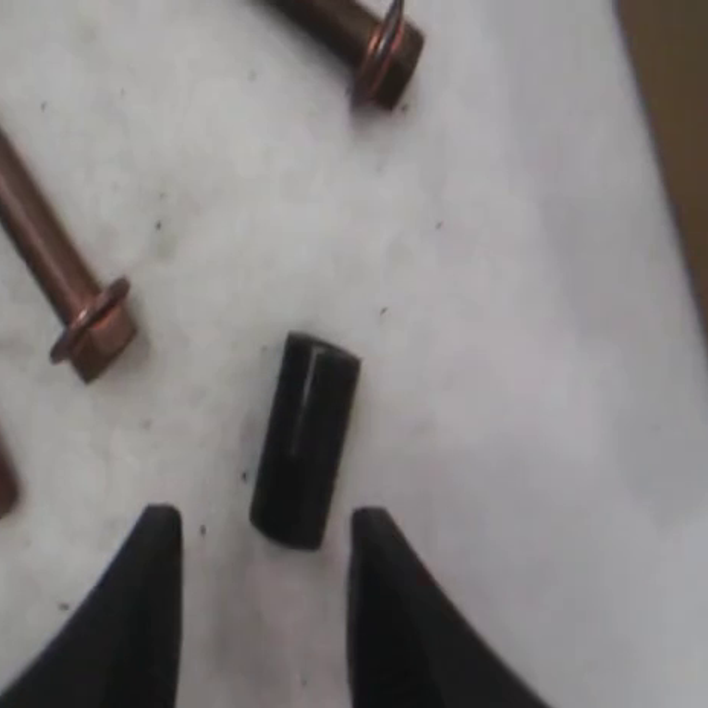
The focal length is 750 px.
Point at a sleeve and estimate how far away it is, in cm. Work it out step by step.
Pixel: (304, 440)
Endpoints: (282, 544), (325, 343)
Apparent size = √((325 − 282)² + (544 − 343)²) = 206 px
Physical size ≈ 4.2 cm
Depth = focal length × physical size / apparent size = 750 × 4.2 / 206 = 15.3 cm
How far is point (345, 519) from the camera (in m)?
0.171
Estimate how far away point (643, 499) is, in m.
0.180
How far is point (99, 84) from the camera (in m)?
0.155
